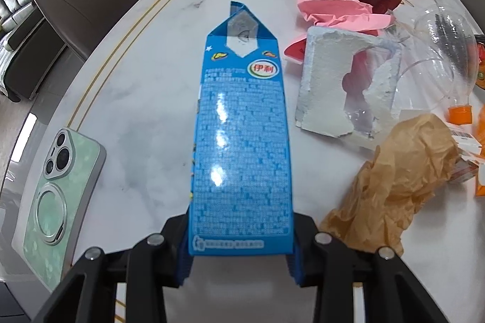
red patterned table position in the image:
no red patterned table visible
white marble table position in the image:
<140, 112>
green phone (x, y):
<59, 193>
